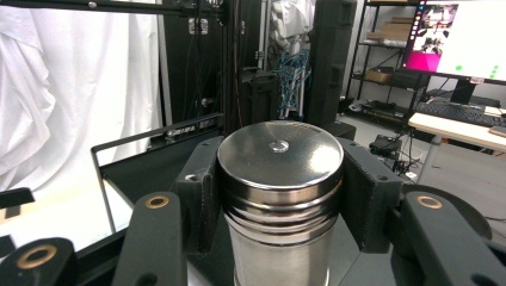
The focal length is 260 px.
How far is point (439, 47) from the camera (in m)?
1.253
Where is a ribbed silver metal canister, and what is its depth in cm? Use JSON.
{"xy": [279, 156], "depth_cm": 8.2}
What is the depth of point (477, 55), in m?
1.168
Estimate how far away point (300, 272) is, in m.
0.083
